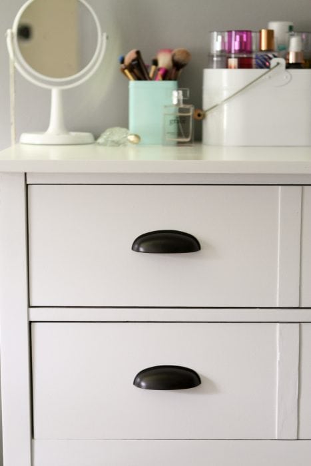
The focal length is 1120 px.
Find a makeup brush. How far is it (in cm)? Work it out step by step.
Pixel: (179, 62)
Endpoints: (172, 79), (184, 48)
Apparent size = √((184 − 172)² + (79 − 48)²) = 33 px
Actual size ≈ 5.9 cm
Depth = focal length × actual size / apparent size = 1120 × 5.9 / 33 = 200.2 cm
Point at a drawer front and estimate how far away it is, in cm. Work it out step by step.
Pixel: (140, 279)
Endpoints: (30, 245), (276, 247)
Apparent size = √((276 − 30)² + (247 − 245)²) = 246 px
Actual size ≈ 37.3 cm
Depth = focal length × actual size / apparent size = 1120 × 37.3 / 246 = 169.8 cm
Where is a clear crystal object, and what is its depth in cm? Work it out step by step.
Pixel: (117, 137)
Endpoints: (97, 139), (139, 137)
Apparent size = √((139 − 97)² + (139 − 137)²) = 42 px
Actual size ≈ 7.3 cm
Depth = focal length × actual size / apparent size = 1120 × 7.3 / 42 = 194.7 cm
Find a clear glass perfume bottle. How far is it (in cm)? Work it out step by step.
Pixel: (178, 120)
Endpoints: (177, 144), (180, 89)
Apparent size = √((180 − 177)² + (144 − 89)²) = 55 px
Actual size ≈ 9.6 cm
Depth = focal length × actual size / apparent size = 1120 × 9.6 / 55 = 195.5 cm
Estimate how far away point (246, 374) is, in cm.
173.2
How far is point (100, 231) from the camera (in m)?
1.703
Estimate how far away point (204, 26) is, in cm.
206.8
